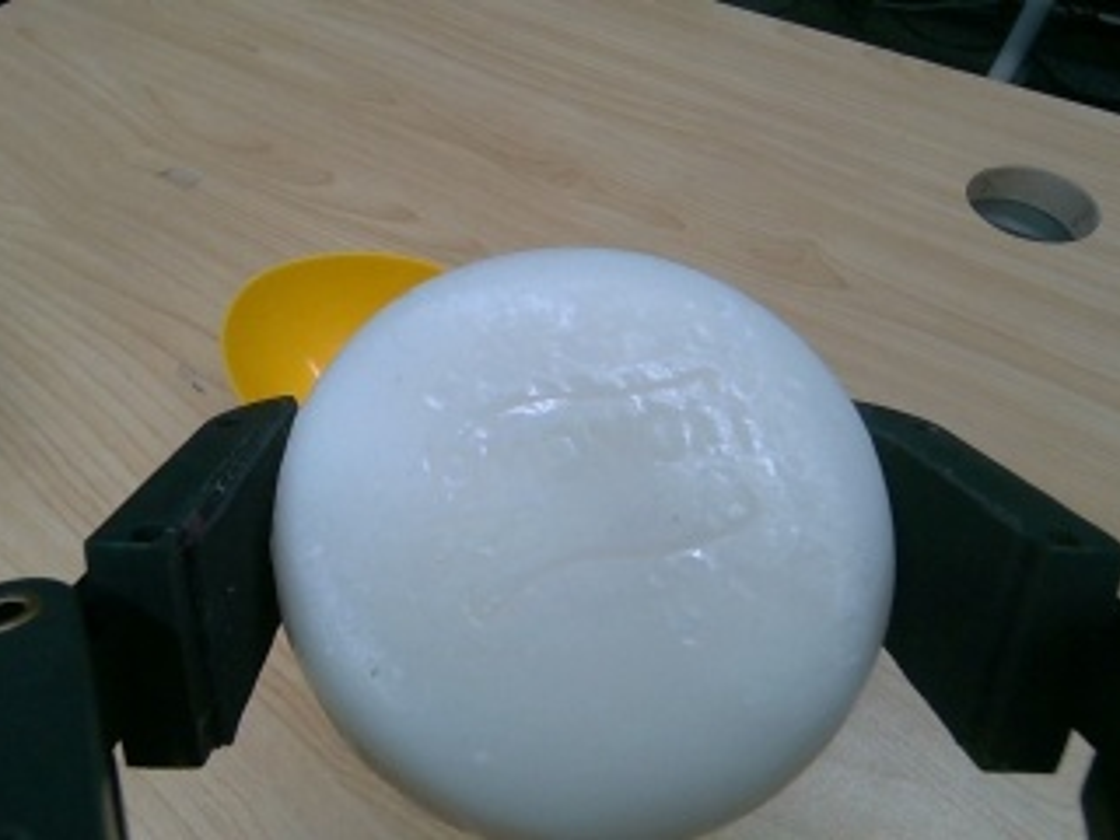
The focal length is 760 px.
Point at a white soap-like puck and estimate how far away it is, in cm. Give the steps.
Position in the image: (586, 519)
Edges: (274, 544), (890, 544)
Span in pixels = 890 − 274 = 616 px
Physical span ≈ 6.2 cm
Depth = focal length × physical span ÷ span in pixels = 760 × 6.2 ÷ 616 = 7.6 cm
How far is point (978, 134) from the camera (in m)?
0.339
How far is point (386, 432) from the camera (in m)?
0.077
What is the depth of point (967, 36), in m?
1.528
